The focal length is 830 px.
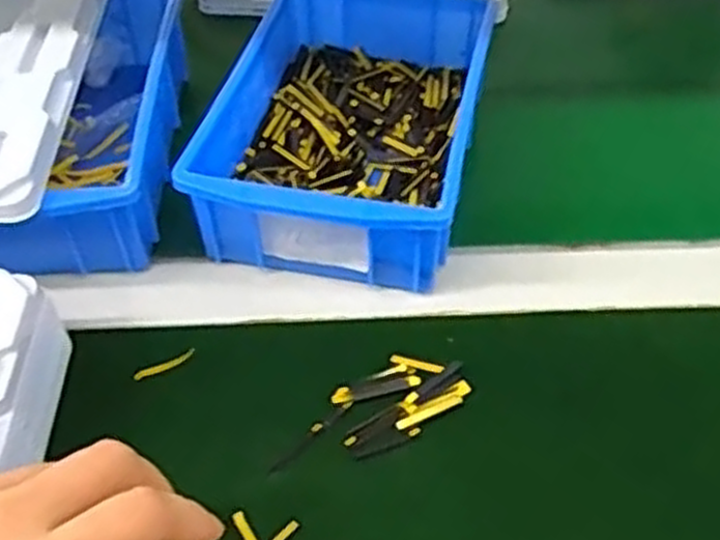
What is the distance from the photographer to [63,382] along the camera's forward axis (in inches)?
15.58

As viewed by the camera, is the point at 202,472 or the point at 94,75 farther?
the point at 94,75

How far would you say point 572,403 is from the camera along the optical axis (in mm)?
383

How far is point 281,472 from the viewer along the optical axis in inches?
14.32

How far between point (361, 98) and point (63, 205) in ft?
0.639

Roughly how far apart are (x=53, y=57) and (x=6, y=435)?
19.3 cm

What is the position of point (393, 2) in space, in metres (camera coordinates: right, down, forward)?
(0.021, -0.166, 0.506)

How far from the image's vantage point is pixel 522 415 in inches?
14.89

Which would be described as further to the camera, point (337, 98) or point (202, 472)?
point (337, 98)

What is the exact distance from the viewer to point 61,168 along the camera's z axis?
0.465 m

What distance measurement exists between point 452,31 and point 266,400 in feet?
0.855

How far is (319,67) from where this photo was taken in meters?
0.523

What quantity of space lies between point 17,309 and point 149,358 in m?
0.068

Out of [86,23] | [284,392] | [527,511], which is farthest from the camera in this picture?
[86,23]

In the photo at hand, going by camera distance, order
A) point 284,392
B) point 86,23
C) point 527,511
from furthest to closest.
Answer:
point 86,23
point 284,392
point 527,511

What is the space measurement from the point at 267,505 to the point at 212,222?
14.1 cm

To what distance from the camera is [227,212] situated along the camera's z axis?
412mm

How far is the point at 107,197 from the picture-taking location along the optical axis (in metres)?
0.384

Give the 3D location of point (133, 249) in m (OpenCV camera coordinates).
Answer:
(-0.114, -0.011, 0.425)

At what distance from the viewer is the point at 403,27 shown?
0.515 metres

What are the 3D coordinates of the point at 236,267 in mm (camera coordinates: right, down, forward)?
(-63, -2, 433)

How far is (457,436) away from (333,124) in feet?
0.676

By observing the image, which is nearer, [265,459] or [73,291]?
[265,459]
